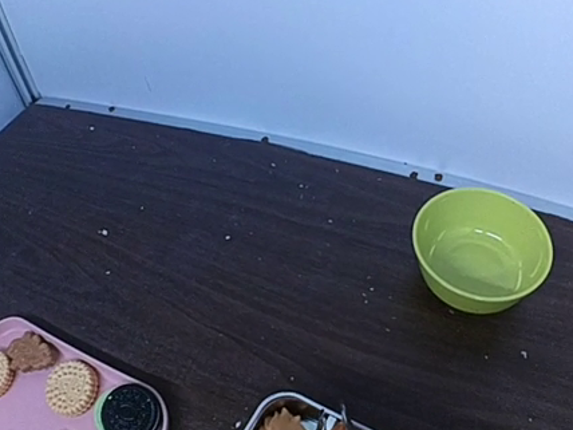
Operator: Farther one, the spot at pixel (x=244, y=64) or the spot at pixel (x=394, y=406)?
Robot: the spot at pixel (x=244, y=64)
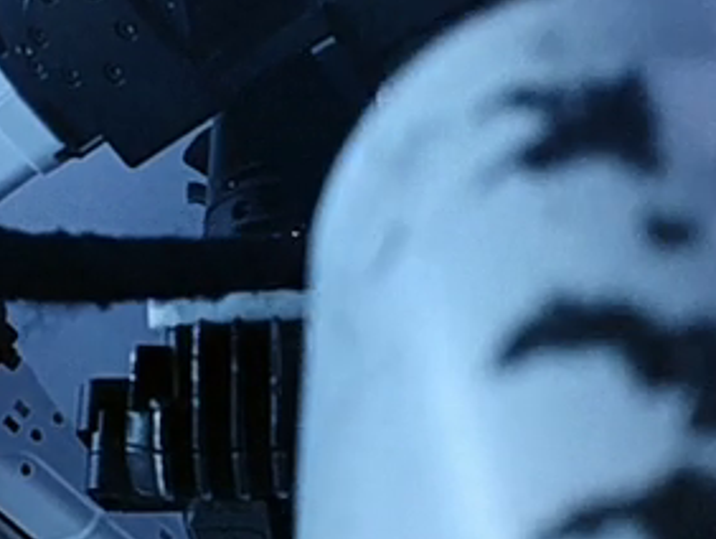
Operator: Farther one, the spot at pixel (x=176, y=113) or the spot at pixel (x=181, y=400)?
Robot: the spot at pixel (x=176, y=113)
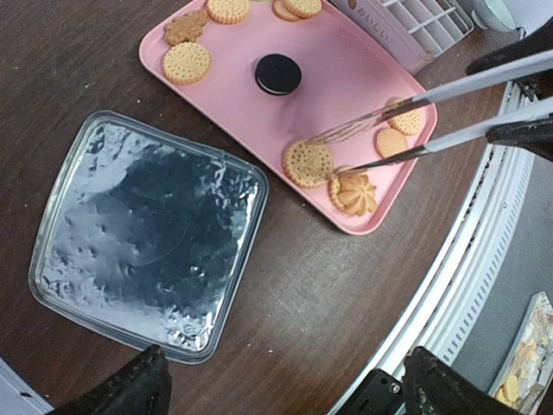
Operator: Farther one, the spot at pixel (x=192, y=66) or the spot at pixel (x=405, y=229)?
Robot: the spot at pixel (x=405, y=229)
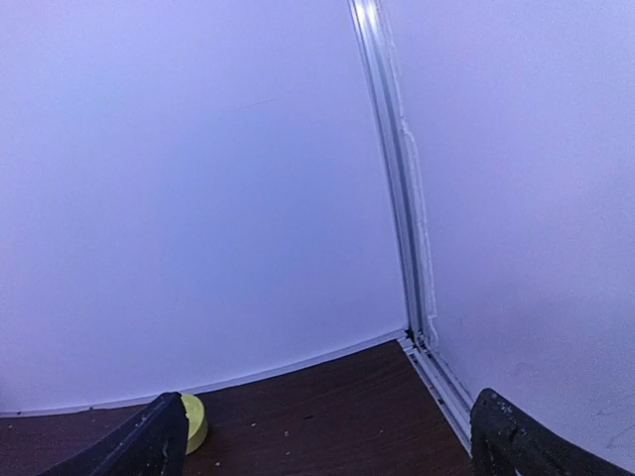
Operator: Farther one, the spot at pixel (x=213, y=119) or the spot at pixel (x=283, y=350)?
Robot: the spot at pixel (x=283, y=350)
